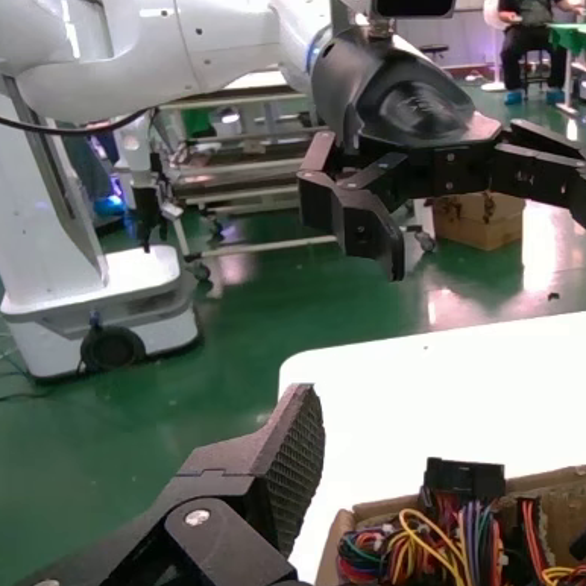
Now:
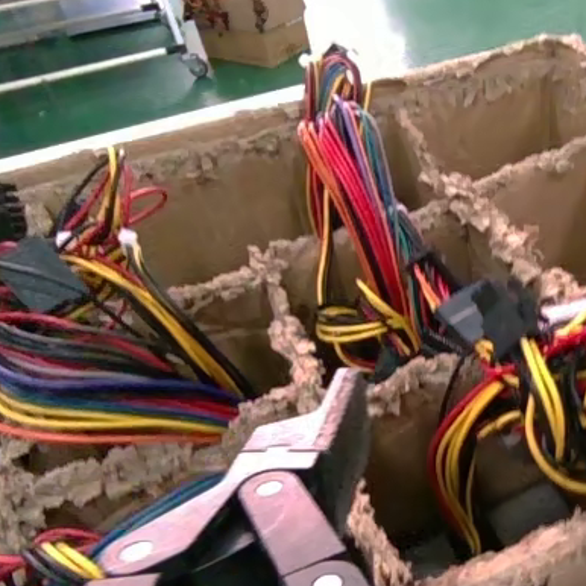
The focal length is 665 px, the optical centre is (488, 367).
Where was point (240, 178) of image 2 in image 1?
out of view
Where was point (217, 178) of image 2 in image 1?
out of view
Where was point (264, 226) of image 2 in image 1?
out of view
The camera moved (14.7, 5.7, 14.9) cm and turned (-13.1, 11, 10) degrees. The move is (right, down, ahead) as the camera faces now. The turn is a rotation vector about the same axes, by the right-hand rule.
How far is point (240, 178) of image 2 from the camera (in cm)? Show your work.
In image 1: out of view, so can't triangulate
Depth by eye ≈ 31.3 cm
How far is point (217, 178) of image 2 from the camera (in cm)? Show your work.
In image 1: out of view, so can't triangulate
Depth by eye ≈ 30.8 cm
